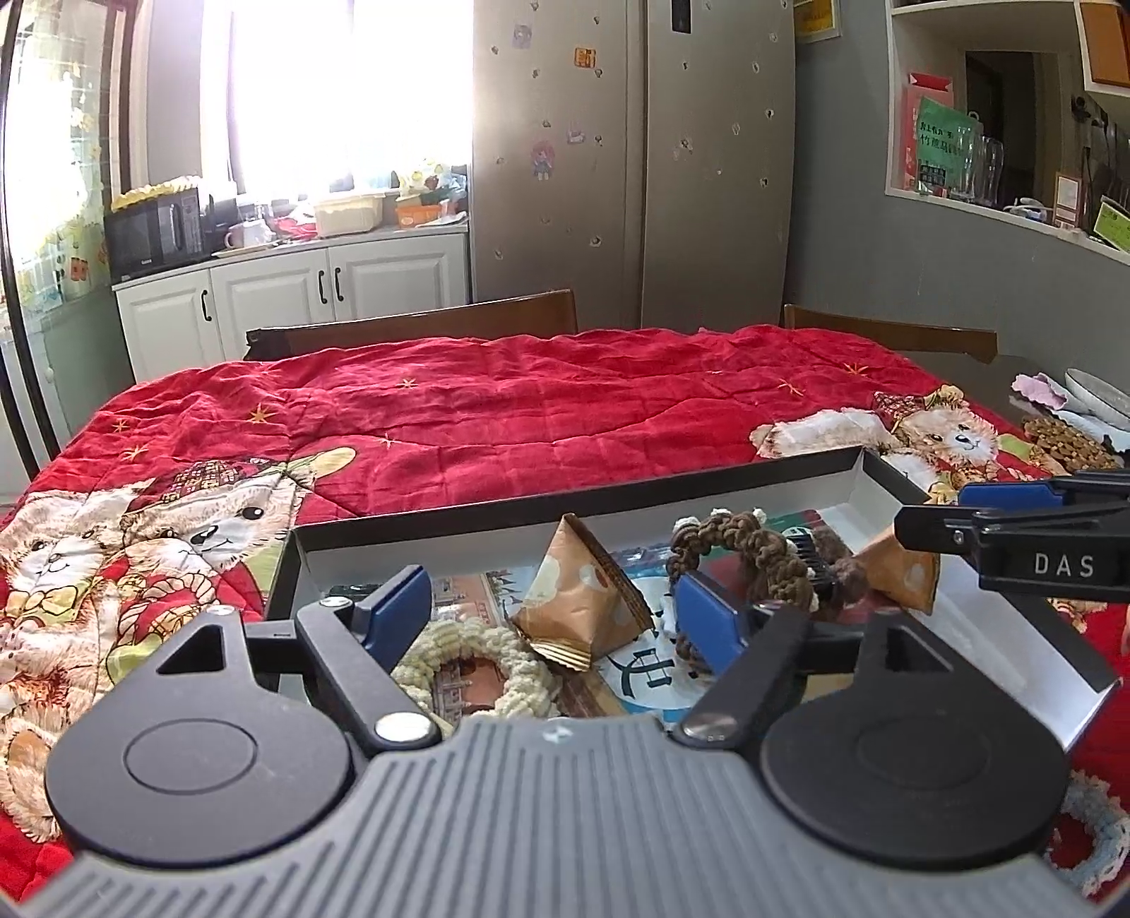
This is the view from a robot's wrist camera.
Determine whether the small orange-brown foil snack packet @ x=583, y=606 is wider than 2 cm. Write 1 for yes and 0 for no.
1
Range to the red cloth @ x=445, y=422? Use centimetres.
The camera is 38.9 cm from the red cloth @ x=445, y=422.
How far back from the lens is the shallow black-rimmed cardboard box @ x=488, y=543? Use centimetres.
Somewhere near 23.9 cm.
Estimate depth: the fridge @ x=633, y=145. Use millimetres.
It's 1187 mm away.
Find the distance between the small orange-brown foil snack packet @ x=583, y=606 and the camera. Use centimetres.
17.8 cm.
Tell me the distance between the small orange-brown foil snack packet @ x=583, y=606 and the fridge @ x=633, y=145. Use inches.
It's about 52.2 in.
